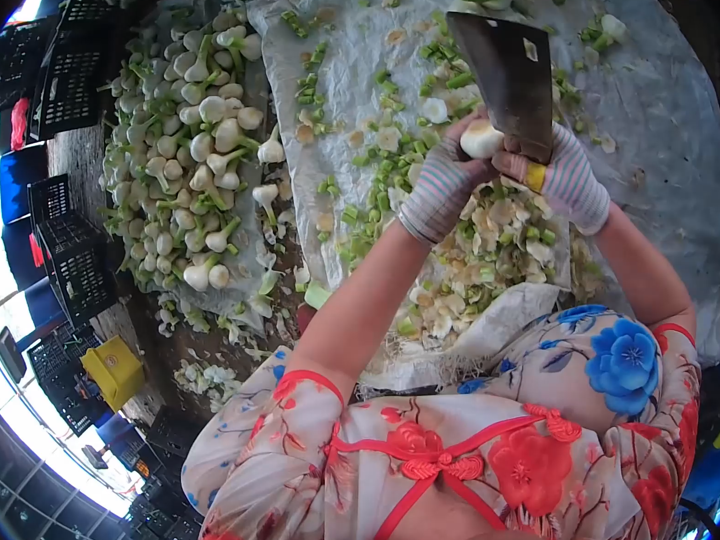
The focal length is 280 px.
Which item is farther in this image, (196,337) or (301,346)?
(196,337)

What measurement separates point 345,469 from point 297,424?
5.6cm

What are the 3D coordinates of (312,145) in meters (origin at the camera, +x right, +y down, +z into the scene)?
(-0.084, -0.224, 0.467)

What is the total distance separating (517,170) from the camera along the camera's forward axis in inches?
8.00

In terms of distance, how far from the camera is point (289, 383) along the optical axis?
0.251m

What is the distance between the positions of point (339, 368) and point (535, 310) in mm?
330

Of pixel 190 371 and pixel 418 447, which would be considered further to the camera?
pixel 190 371

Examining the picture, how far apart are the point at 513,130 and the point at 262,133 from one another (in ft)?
1.562

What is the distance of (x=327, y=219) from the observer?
516 mm

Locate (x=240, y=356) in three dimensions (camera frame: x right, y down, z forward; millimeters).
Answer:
(-375, 268, 799)

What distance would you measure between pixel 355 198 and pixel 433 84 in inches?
9.44

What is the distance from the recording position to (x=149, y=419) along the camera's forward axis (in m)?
1.397

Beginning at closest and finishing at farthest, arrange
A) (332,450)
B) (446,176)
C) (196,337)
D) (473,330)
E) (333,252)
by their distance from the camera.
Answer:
1. (332,450)
2. (446,176)
3. (473,330)
4. (333,252)
5. (196,337)

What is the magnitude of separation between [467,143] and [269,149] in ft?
1.171

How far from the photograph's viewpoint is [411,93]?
387 mm

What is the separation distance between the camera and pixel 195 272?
1.903ft

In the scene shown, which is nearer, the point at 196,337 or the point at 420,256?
the point at 420,256

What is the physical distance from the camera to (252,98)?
46.3 cm

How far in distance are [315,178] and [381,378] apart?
0.374 meters

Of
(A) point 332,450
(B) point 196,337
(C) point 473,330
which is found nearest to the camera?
(A) point 332,450

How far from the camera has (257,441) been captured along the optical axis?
0.192 meters

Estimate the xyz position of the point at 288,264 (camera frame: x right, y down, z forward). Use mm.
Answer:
(-153, -13, 588)

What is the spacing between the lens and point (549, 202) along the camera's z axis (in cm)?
19.3
